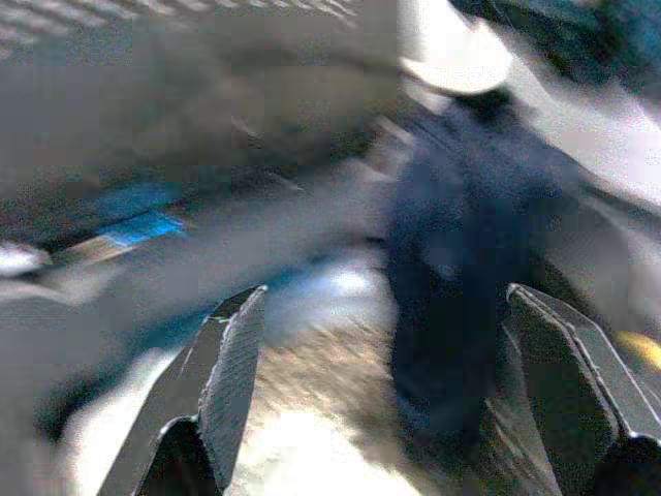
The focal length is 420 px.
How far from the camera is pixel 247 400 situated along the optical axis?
0.090 m

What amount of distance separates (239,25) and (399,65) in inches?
6.61

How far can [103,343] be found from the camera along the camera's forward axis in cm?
31.1

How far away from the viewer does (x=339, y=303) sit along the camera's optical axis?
48.0 cm

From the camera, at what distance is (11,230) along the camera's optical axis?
0.888 ft

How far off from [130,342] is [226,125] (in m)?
0.190

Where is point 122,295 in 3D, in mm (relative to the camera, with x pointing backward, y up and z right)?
(-309, -36, -157)

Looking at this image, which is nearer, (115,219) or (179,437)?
(179,437)

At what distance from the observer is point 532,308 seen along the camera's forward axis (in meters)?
0.096

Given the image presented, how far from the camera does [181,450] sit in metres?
0.065

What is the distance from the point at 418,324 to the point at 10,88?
354mm

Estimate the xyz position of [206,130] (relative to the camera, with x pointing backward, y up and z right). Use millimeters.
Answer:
(-330, 92, -102)

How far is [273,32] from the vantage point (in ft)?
1.111

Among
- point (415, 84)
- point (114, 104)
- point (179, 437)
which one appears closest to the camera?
point (179, 437)

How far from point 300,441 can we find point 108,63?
0.396 metres

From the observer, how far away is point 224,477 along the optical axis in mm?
74

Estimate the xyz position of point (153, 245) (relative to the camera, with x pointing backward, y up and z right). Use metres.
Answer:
(-0.316, 0.001, -0.137)

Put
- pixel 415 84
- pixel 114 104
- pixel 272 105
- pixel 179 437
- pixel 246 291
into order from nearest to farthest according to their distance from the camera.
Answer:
1. pixel 179 437
2. pixel 246 291
3. pixel 114 104
4. pixel 272 105
5. pixel 415 84

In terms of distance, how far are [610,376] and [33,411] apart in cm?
32.6

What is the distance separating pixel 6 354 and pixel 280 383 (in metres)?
0.283

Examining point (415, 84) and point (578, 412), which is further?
point (415, 84)

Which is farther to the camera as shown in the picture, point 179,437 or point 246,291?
point 246,291

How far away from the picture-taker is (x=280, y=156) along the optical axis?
37.2 centimetres
